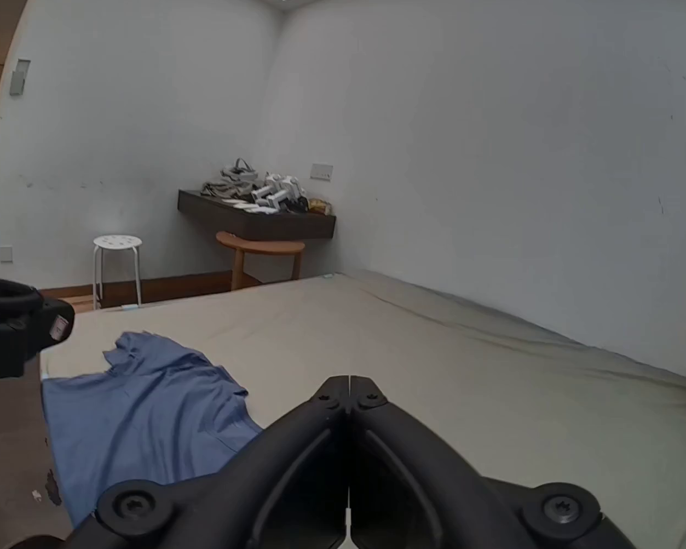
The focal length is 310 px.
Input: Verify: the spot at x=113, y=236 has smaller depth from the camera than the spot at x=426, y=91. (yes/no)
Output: no
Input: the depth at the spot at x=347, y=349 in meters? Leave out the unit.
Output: 0.84
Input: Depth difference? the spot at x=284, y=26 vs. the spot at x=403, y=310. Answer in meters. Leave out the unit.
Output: 0.72
